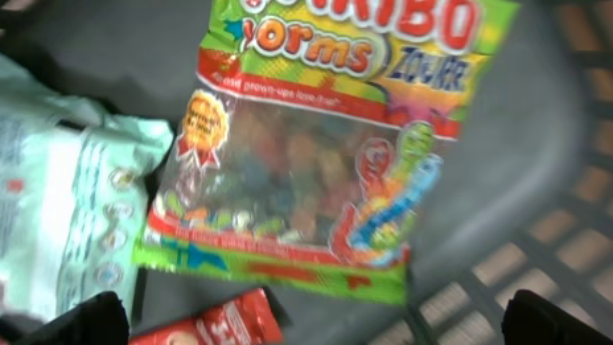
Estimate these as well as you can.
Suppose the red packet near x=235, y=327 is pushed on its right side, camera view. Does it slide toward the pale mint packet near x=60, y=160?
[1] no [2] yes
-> 2
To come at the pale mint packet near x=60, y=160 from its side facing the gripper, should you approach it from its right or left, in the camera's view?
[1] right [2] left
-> 1
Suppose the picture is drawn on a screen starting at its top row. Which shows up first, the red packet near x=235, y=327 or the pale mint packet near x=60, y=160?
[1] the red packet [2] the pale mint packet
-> 2
